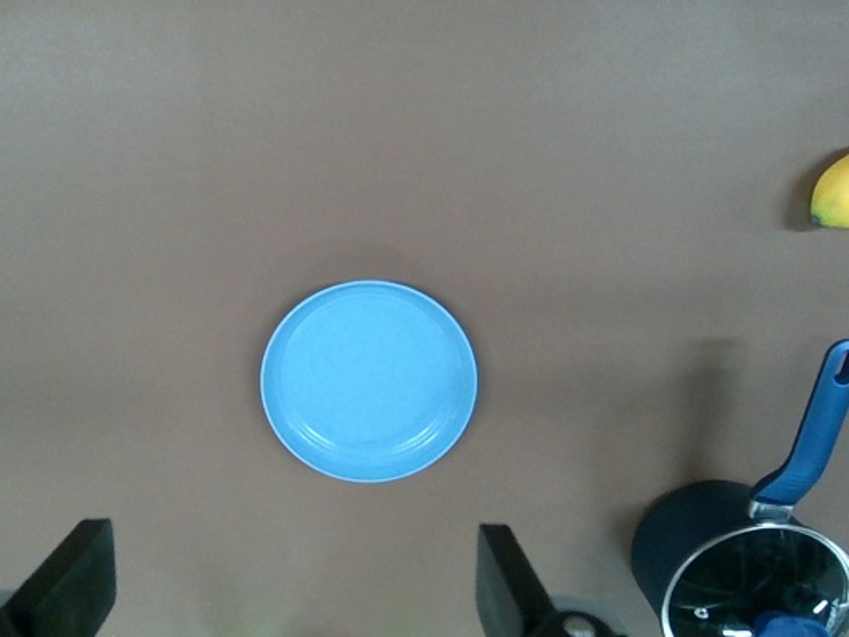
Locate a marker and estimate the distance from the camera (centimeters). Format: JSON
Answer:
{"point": null, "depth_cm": null}
